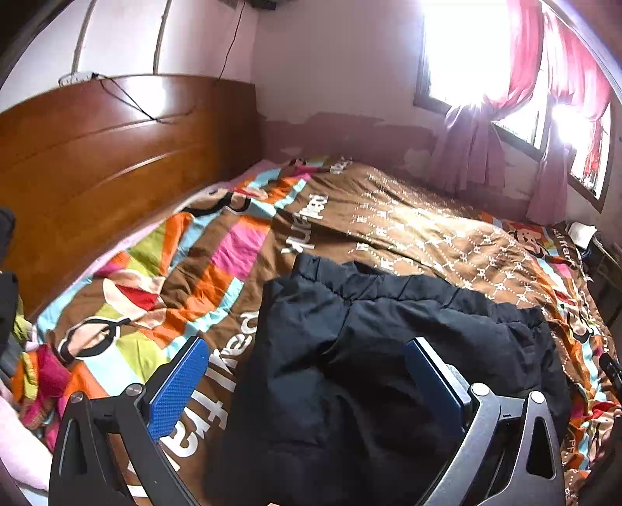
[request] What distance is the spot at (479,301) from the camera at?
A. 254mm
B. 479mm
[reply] A.
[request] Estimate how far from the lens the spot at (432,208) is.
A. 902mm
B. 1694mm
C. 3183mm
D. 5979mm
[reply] A.
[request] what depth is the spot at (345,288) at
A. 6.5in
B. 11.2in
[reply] B.
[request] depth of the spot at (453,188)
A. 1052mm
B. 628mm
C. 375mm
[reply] A.
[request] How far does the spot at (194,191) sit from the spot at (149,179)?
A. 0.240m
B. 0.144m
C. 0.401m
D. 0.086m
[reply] A.
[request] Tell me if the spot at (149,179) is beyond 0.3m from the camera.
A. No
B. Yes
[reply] B.
